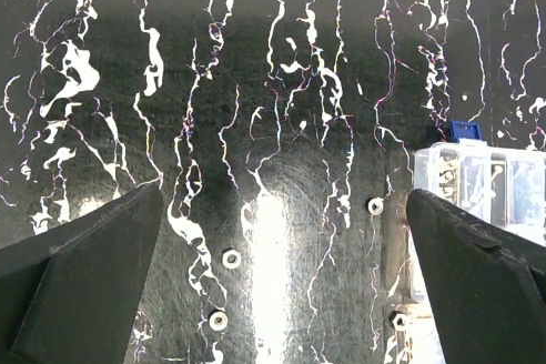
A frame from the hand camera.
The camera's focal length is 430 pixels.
* **the nut at column 218, row 316 left/right from fingers:** 5.2 cm left
* **approach-axis distance from the fingertips to the nut at column 218, row 316:** 2.6 cm
